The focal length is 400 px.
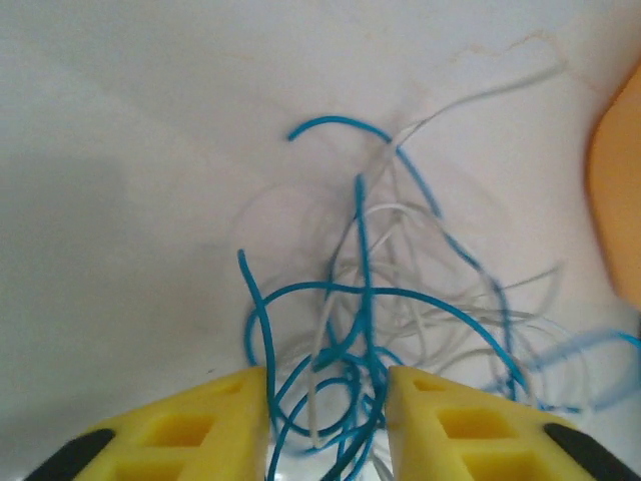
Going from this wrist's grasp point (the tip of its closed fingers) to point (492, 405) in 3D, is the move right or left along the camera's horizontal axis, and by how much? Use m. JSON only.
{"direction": "right", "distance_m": 0.029}

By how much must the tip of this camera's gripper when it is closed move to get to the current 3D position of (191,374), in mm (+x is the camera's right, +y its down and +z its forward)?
(-36, 1, 10)

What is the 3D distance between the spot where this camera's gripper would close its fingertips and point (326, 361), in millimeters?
30

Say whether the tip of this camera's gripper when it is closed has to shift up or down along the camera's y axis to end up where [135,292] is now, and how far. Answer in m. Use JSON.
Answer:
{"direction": "up", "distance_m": 0.022}

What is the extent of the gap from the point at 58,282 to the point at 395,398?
0.075 m

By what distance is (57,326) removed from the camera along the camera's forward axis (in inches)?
3.39

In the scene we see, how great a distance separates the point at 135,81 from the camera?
0.297 ft

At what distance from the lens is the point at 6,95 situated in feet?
0.256

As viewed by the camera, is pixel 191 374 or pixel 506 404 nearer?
pixel 506 404

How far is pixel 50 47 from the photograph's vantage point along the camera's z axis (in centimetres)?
8.1

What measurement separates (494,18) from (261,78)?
11.2cm

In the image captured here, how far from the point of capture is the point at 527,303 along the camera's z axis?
0.192 m

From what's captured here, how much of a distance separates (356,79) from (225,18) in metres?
0.043

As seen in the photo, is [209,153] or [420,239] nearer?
[209,153]

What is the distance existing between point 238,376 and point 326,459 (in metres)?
0.067

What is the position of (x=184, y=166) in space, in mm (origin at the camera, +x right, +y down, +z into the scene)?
(-34, -18, 98)

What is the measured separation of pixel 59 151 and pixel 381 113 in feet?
0.304

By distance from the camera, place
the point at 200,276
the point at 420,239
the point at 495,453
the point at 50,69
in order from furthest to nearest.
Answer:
the point at 420,239, the point at 200,276, the point at 50,69, the point at 495,453

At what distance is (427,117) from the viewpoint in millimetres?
143

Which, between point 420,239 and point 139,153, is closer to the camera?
point 139,153

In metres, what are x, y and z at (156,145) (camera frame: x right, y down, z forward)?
(-0.039, -0.023, 0.094)

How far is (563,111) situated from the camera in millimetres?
195

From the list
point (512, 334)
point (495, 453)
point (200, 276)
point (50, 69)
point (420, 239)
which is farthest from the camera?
point (512, 334)

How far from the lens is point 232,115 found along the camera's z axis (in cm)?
10.4

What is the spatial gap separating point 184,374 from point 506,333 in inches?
5.82

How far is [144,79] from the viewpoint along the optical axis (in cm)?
9.1

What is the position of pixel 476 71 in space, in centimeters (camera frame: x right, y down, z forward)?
(6.2, -6.7, 15.6)
